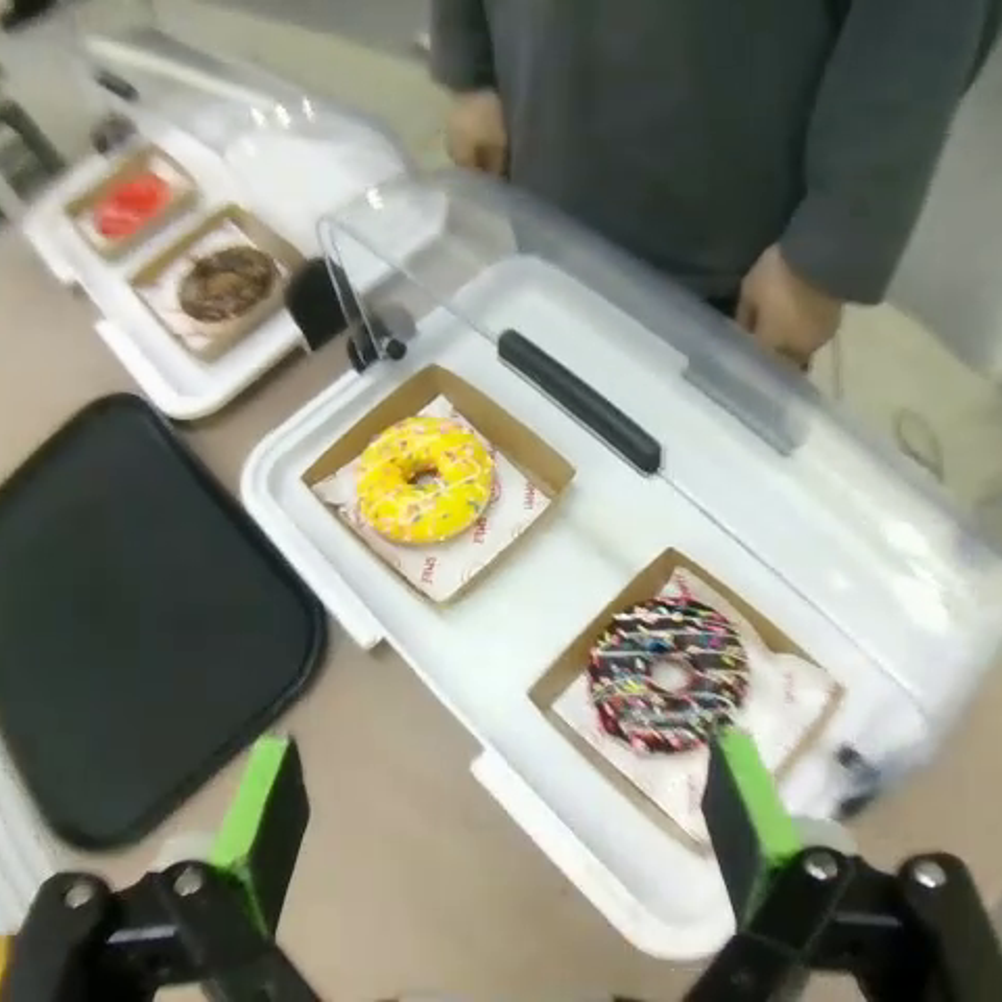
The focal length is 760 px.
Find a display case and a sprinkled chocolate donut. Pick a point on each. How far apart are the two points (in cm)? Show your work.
Display case: at (712, 460), depth ≈ 29.3 cm
Sprinkled chocolate donut: at (685, 635), depth ≈ 40.5 cm
Gap in the image plane ≈ 9.1 cm
Depth gap = 40.5 − 29.3 = 11.2 cm
Straight-line distance = √(gap in the image plane² + depth gap²) = √(9.1² + 11.2²) = 14.4 cm
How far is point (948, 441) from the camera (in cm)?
132.6
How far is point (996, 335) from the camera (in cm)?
142.3
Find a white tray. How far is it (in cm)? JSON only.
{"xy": [481, 652], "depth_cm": 45.7}
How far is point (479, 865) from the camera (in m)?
0.405
